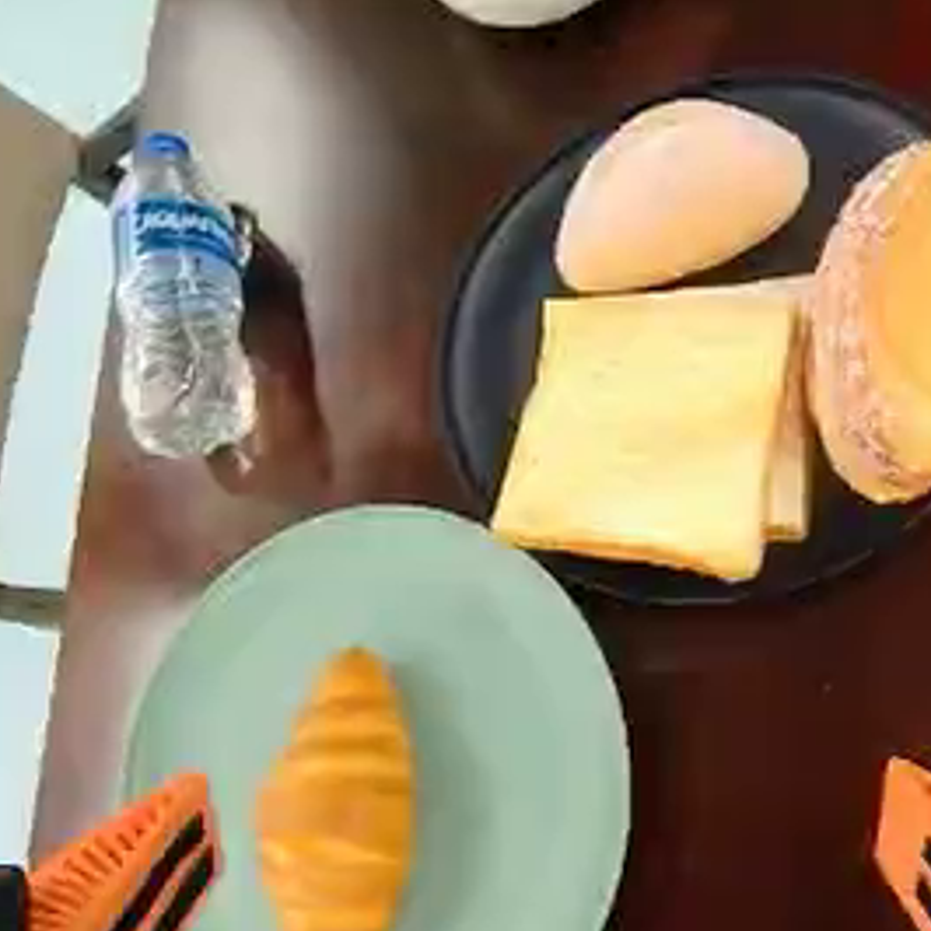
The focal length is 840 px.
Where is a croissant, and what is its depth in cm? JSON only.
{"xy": [334, 824], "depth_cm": 34.1}
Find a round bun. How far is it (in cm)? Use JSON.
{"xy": [687, 194], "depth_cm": 34.5}
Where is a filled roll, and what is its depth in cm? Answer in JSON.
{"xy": [908, 323], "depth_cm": 29.4}
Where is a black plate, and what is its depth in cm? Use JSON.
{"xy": [505, 337], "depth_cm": 40.9}
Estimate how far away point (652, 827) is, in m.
0.338
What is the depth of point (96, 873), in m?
0.139
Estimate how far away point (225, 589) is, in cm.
42.2
